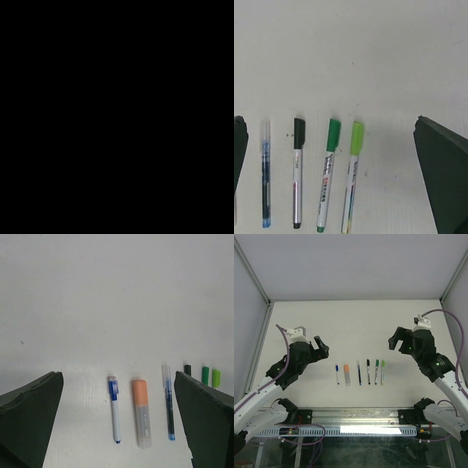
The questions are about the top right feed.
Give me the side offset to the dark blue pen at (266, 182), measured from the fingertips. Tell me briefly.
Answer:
Something like 0.091 metres to the left.
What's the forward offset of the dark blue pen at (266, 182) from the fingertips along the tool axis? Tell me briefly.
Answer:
Around 0.065 metres to go.
